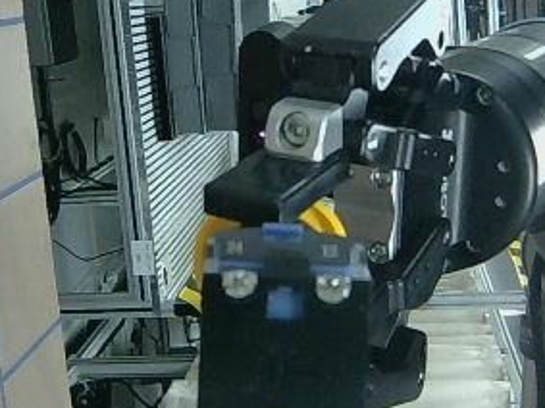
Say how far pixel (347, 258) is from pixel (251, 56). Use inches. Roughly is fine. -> 4 inches
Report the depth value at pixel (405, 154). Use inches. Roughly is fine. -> 11 inches
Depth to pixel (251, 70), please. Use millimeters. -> 339 millimeters
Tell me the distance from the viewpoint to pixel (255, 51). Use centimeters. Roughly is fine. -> 34 centimeters
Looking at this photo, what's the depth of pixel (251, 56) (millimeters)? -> 338 millimeters
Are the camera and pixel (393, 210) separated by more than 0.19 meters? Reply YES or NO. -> YES
